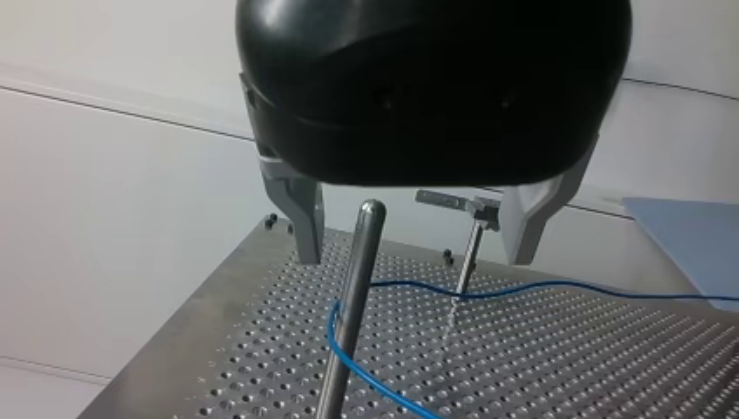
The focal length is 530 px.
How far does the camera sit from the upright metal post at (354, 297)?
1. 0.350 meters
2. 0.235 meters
2
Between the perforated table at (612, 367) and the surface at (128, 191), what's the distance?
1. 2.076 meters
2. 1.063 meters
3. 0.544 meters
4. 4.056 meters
2
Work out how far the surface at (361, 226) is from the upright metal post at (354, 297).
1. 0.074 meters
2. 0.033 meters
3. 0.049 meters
2
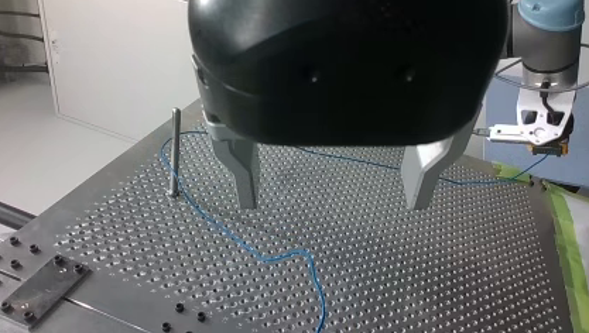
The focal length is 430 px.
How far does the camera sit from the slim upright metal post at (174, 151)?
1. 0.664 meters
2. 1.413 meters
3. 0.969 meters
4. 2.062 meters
1
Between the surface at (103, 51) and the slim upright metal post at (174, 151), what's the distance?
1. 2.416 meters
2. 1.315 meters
2
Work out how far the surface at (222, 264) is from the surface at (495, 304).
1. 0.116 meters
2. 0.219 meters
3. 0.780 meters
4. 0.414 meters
4
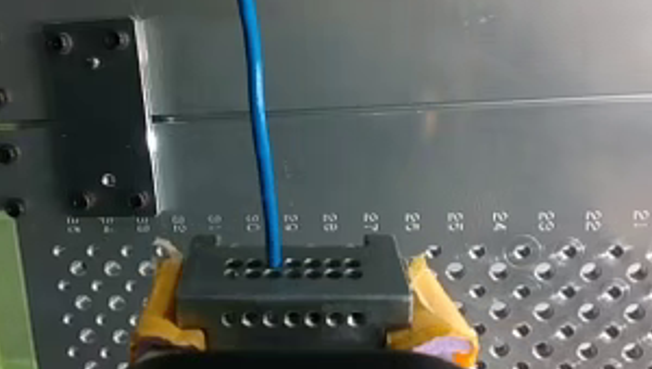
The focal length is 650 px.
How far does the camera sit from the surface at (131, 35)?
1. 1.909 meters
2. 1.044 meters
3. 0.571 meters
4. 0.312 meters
4
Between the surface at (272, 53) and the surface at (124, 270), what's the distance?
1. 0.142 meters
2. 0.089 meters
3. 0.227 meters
1
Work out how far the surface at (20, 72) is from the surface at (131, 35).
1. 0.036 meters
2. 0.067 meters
2
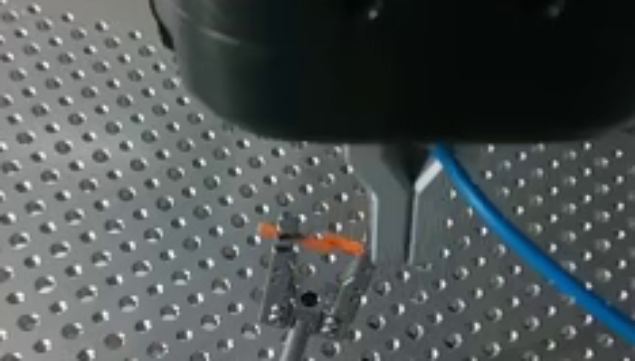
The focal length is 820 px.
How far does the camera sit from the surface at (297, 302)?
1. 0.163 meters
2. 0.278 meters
2
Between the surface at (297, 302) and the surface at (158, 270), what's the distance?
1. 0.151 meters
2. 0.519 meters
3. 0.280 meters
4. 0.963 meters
1
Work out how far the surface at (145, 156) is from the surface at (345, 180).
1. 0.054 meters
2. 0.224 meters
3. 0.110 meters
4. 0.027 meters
3
